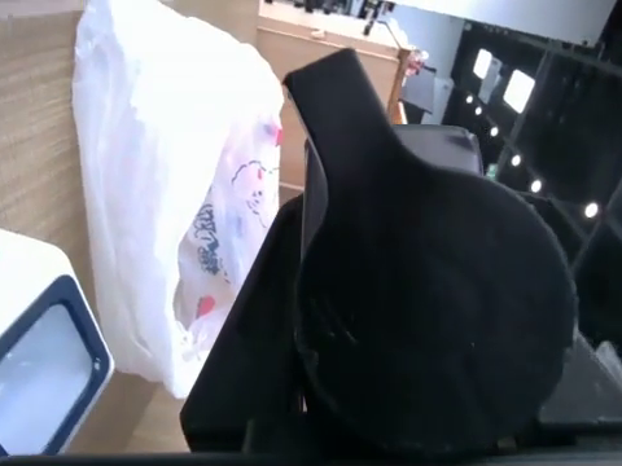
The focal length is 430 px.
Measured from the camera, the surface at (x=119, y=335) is 35.8 centimeters away.
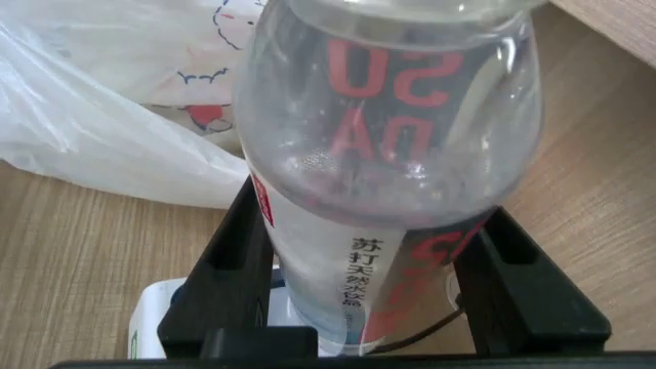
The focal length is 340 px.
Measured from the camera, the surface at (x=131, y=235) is 20.2 centimeters away.
